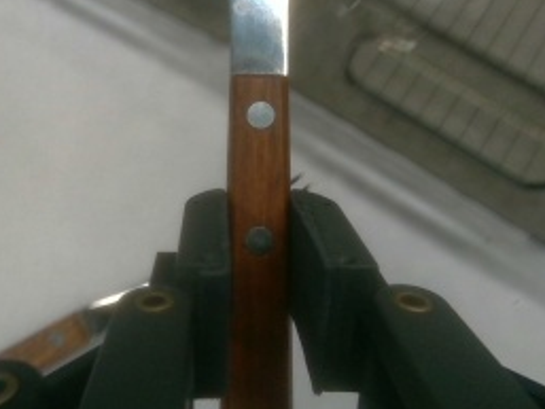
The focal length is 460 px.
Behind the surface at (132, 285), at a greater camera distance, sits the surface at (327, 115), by 3.0 centimeters.
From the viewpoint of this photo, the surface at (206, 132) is 21.2 centimeters away.
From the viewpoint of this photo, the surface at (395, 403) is 6.4 centimeters away.
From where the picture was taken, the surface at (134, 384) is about 5.1 centimeters away.
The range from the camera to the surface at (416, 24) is 14.4 centimeters.
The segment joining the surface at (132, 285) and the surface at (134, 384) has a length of 14.5 centimeters.
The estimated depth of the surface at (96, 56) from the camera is 21.7 centimeters.
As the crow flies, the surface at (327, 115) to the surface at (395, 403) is 17.0 centimeters.
